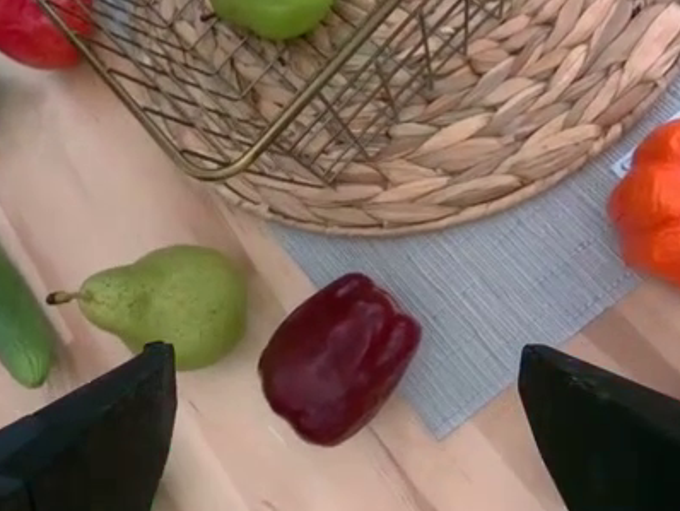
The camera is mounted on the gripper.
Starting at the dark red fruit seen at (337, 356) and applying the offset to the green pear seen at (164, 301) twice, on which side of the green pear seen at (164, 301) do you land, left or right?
left
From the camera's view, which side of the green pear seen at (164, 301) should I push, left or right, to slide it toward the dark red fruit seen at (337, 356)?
left
